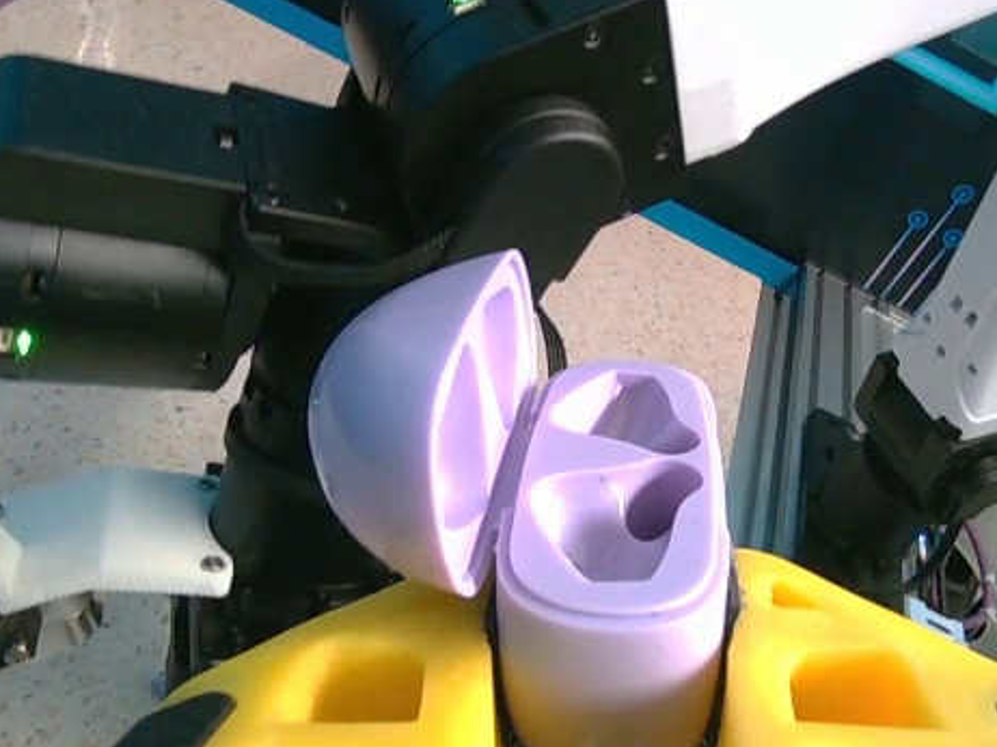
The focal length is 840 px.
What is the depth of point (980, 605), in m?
0.531
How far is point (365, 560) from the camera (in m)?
0.234
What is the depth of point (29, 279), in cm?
16.4
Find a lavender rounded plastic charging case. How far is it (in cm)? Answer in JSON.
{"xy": [572, 484], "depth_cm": 7.8}
